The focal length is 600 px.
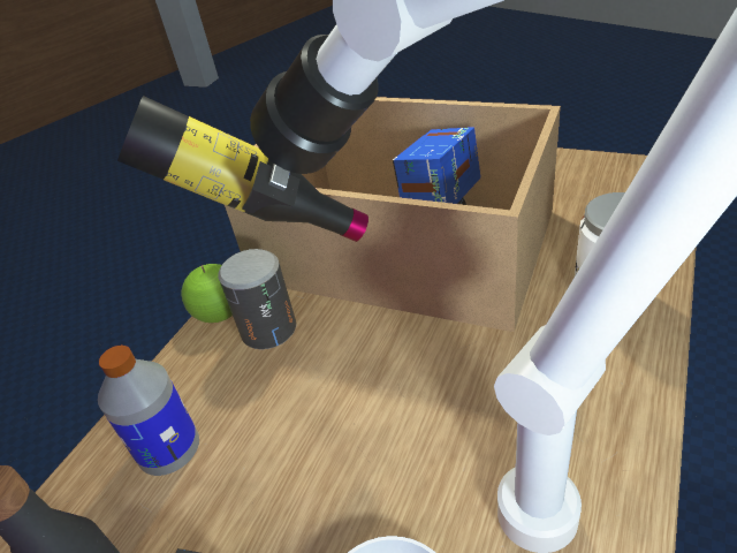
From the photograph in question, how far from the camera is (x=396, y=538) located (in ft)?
1.709

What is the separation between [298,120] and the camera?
1.437ft

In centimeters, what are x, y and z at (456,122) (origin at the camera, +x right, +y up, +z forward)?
(12.6, 22.0, 86.3)

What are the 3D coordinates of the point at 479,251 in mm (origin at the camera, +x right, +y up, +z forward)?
(124, 28, 674)

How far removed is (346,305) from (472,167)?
26.1 centimetres

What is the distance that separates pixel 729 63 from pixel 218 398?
0.622m

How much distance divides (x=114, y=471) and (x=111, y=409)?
0.117 m

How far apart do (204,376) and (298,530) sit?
0.814 ft

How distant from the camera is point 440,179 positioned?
76.3 cm

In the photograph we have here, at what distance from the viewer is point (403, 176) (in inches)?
31.06

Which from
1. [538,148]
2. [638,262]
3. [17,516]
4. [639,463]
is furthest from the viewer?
[538,148]

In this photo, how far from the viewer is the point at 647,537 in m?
0.528

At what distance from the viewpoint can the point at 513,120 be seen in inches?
32.58

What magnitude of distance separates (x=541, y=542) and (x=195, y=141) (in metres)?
0.450

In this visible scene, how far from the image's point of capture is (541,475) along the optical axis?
0.476 metres

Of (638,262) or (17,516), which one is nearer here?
(638,262)

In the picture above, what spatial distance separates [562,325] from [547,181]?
47.7 cm

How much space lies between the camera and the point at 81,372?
196.3 cm

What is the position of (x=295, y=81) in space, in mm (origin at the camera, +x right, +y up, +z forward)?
(-51, 136, 422)

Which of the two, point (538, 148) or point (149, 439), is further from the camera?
point (538, 148)

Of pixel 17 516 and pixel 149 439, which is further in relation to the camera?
pixel 149 439

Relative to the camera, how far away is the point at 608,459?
590 millimetres

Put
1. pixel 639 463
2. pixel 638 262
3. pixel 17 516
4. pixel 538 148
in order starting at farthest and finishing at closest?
pixel 538 148, pixel 639 463, pixel 17 516, pixel 638 262
